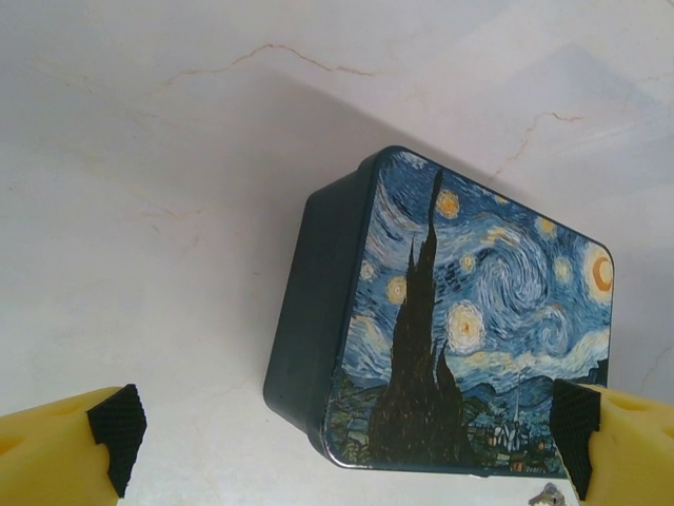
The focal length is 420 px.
Prompt: The Starry Night tin at (440, 303) width, in cm? Use a full sentence.
Response: In reality, the Starry Night tin at (440, 303) is 12.3 cm wide.

Prompt: How big is the Starry Night tin at (440, 303) along its longest side, in cm? Use a full sentence.
Response: A ruler laid along the Starry Night tin at (440, 303) would read about 17.8 cm.

Prompt: Tell me how far into the scene the Starry Night tin at (440, 303) sits, measured from the camera. Measure in cm. Use a full sentence.
Response: Measured from the camera, the Starry Night tin at (440, 303) is 17.3 cm away.

